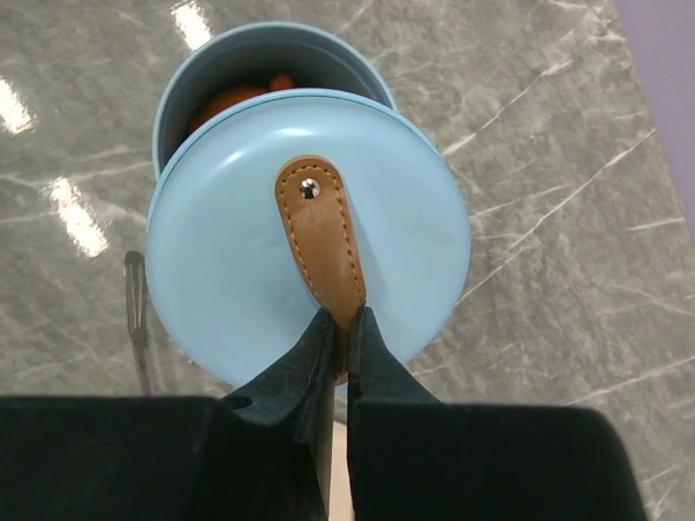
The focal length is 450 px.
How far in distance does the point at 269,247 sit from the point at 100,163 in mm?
239

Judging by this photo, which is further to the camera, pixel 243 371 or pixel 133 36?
pixel 133 36

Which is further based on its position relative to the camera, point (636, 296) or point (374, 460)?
point (636, 296)

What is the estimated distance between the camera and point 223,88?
20.9 cm

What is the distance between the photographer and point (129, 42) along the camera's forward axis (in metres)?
0.310

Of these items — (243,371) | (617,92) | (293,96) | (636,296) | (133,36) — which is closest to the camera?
(293,96)

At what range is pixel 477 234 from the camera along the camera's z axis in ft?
1.245

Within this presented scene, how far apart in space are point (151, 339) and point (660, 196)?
46.0 centimetres

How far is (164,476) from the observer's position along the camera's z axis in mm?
31

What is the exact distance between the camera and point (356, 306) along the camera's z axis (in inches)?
5.42

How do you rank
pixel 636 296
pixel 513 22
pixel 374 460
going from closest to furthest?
pixel 374 460, pixel 513 22, pixel 636 296

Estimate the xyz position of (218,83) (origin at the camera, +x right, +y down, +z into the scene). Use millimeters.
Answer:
(-57, -79, 202)

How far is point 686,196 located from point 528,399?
0.240 m

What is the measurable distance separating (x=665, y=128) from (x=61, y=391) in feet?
1.770

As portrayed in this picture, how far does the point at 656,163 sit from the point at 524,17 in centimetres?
18.3

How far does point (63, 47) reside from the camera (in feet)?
0.992

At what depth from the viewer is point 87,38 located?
30.4 cm

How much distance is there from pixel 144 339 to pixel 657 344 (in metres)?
0.464

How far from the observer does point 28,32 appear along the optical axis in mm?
298

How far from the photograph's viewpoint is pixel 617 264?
1.350 feet

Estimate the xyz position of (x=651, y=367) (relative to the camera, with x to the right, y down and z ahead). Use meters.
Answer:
(0.300, 0.105, 0.434)

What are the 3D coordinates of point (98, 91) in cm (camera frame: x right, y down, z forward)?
(-16.9, -11.5, 31.0)

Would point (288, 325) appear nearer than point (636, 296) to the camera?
Yes
